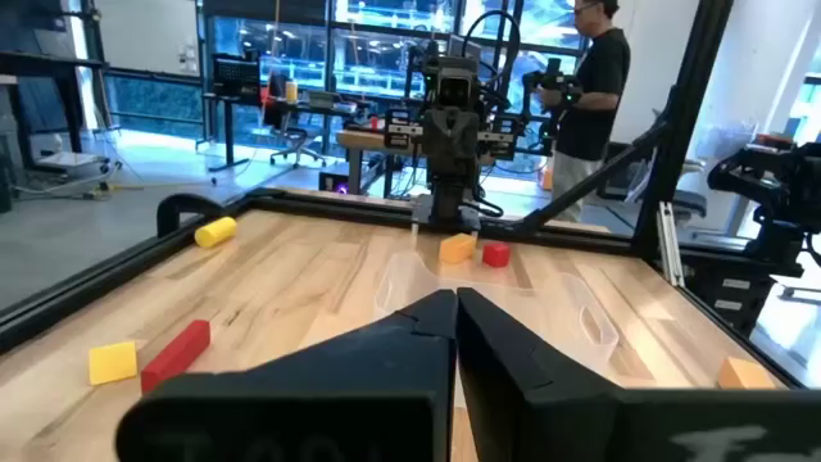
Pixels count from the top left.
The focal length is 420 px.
Vertical offset of the red wedge block at [175, 358] w.r.t. gripper axis, end-effector frame.
down: 0.150 metres
How far is the red wedge block at [175, 358] from me, looking through this camera?
0.330 metres
Tell the distance of the fingers tips to the yellow block at [112, 359].
0.346 metres
Estimate the straight-line distance from the gripper tips to the orange block at [742, 376].
0.420 metres
